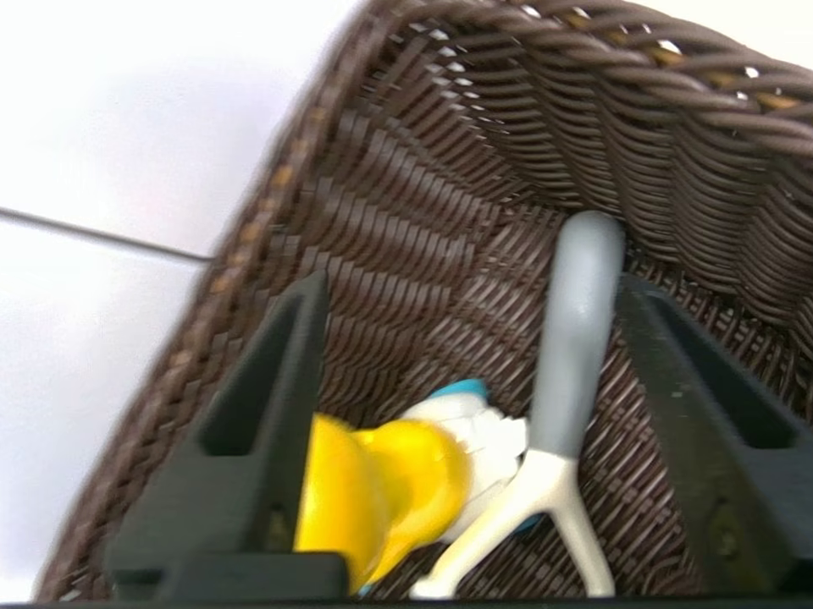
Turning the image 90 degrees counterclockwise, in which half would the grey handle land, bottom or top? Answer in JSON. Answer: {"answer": "top"}
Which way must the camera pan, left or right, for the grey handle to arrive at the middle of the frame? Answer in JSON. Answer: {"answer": "right"}
